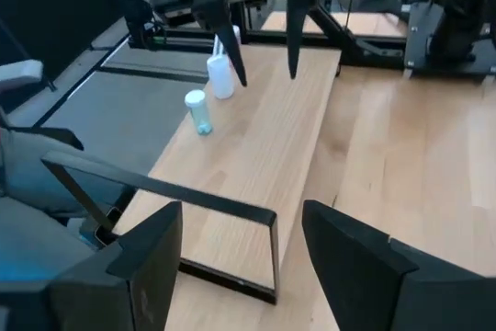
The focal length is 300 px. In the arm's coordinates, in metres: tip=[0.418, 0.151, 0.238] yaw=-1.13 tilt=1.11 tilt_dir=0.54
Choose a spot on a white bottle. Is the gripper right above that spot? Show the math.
White bottle: pixel (220, 74)
Where the gripper would land: below the picture
Gap right in the picture: about -0.042 m
Gap up in the picture: about 0.337 m
Picture right, in the arm's axes = (cos(yaw), sin(yaw)) = (cos(-1.13), sin(-1.13)) = (0.427, -0.904)
Picture up, in the arm's axes = (-sin(yaw), cos(yaw)) = (0.904, 0.427)
Move = gap right * picture right + gap up * picture up = -0.042 * (0.427, -0.904) + 0.337 * (0.904, 0.427) = (0.287, 0.182) m
Target = tip + move = (0.418, 0.151) + (0.287, 0.182) = (0.705, 0.333) m
Distance to move = sqrt(0.287^2 + 0.182^2) = 0.340 m
Lined up (within 0.02 m)? 0.340 >= 0.02, so no
